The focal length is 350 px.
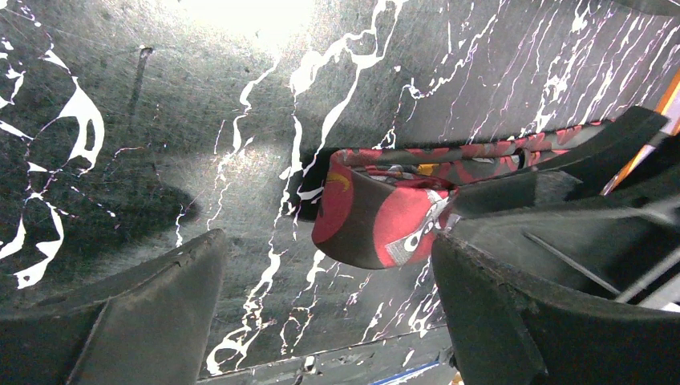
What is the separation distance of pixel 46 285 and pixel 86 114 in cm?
7.0

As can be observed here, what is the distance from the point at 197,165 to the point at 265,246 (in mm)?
62

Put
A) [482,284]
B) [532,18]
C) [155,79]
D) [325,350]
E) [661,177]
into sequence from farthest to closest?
[325,350]
[532,18]
[661,177]
[155,79]
[482,284]

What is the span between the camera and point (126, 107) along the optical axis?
12.2cm

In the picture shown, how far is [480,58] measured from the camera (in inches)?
8.83

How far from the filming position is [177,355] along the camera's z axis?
0.334 ft

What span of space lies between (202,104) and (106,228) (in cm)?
6.2

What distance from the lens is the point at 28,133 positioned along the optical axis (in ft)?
0.358

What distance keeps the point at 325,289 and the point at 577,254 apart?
149 millimetres

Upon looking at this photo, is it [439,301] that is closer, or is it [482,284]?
[482,284]

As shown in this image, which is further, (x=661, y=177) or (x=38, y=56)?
(x=661, y=177)

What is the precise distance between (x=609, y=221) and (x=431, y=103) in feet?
0.368

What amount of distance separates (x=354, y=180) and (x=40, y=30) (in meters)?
0.120

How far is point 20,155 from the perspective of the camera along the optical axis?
0.363 feet

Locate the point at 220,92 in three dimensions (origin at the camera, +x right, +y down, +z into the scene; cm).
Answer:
(-4.5, -4.1, 13.8)

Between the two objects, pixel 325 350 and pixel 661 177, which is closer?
pixel 661 177

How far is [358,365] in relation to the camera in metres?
0.326

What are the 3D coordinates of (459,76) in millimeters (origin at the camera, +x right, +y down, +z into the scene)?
(81, -76, 220)

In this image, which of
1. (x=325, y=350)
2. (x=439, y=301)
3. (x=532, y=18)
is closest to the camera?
(x=532, y=18)

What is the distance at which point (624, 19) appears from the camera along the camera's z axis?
0.323 metres

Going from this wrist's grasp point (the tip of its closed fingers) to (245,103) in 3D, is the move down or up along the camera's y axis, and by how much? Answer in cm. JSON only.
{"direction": "up", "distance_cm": 5.7}

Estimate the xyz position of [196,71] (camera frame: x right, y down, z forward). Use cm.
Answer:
(-5.2, -4.7, 13.0)

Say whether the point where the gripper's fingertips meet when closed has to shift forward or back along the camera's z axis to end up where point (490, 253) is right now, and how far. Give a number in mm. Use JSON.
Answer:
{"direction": "forward", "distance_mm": 32}

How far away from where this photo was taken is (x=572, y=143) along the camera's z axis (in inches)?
14.61

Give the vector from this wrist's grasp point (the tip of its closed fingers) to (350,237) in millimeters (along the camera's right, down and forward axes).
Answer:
(10, 2, 16)

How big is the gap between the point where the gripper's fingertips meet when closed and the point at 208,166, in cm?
6.0

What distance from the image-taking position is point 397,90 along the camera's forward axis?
19.4 cm
